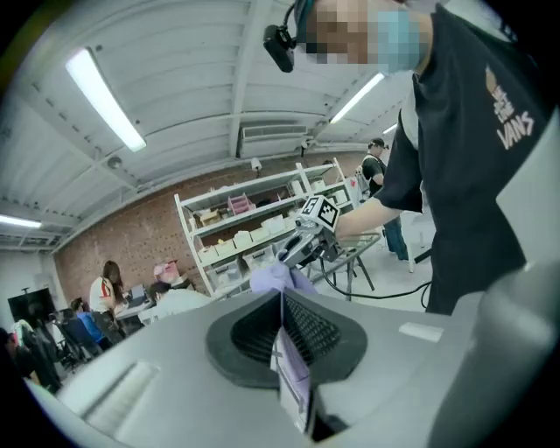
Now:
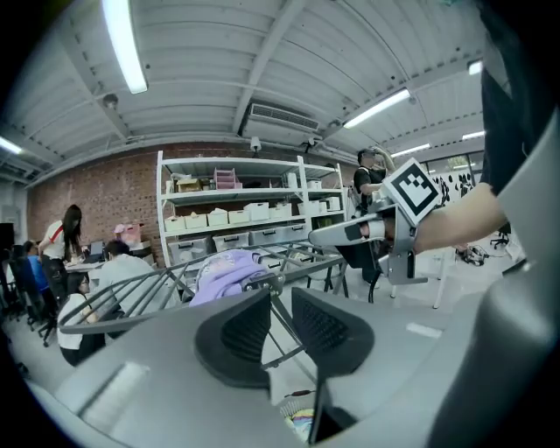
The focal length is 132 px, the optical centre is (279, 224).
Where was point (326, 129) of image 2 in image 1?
[315, 127]
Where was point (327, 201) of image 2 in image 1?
[334, 196]
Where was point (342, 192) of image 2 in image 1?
[345, 184]
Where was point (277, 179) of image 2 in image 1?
[283, 188]
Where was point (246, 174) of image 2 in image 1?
[255, 192]
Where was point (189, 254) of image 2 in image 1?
[226, 276]
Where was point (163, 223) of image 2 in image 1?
[197, 256]
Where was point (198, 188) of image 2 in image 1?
[218, 218]
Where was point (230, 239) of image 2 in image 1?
[258, 255]
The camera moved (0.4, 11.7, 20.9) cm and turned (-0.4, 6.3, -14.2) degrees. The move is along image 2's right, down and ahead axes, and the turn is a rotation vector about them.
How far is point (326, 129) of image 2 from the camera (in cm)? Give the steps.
Same point in image 1: (315, 127)
Lens distortion: too large to triangulate
Depth ≈ 245.7 cm
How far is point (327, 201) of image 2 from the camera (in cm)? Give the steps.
Same point in image 1: (334, 196)
Lens distortion: small
Without the rotation = (334, 196) rotated by (0.4, -6.3, 14.2) degrees = (323, 208)
Parallax in y = 208 - 201 = 7 px, too small to triangulate
Depth ≈ 244.7 cm
